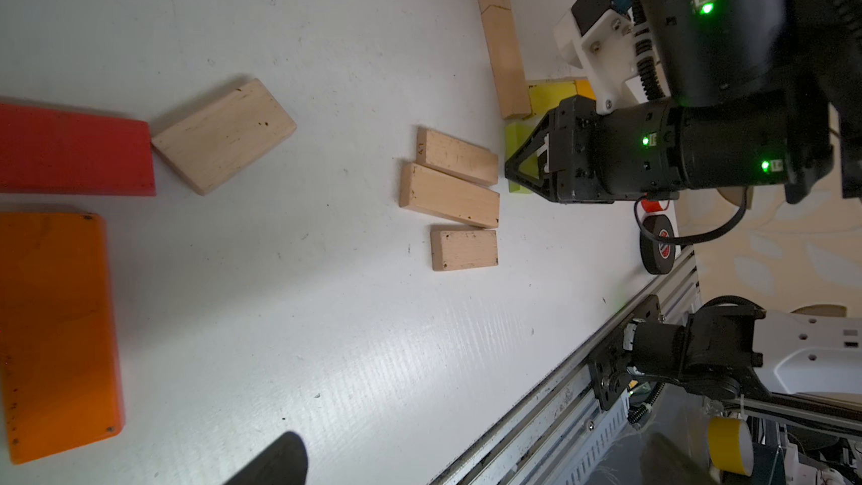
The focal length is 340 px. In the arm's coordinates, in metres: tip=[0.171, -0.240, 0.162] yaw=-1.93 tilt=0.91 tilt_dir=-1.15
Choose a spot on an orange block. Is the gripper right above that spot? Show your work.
Orange block: pixel (73, 408)
Going straight down, the gripper lands at: (310, 373)
Offset right in the picture: about -0.092 m
Offset up in the picture: about 0.001 m
Picture right, in the arm's axes = (cos(yaw), sin(yaw)) = (cos(-1.93), sin(-1.93)) = (-0.352, -0.936)
Picture up, in the arm's axes = (-sin(yaw), cos(yaw)) = (0.936, -0.352)
Move = offset right * picture right + offset up * picture up = -0.092 * (-0.352, -0.936) + 0.001 * (0.936, -0.352) = (0.033, 0.086) m
Target = tip + move = (0.171, -0.240) + (0.033, 0.086) = (0.204, -0.154) m
Distance to move = sqrt(0.033^2 + 0.086^2) = 0.092 m
Lined up (within 0.02 m)? 0.092 >= 0.02, so no
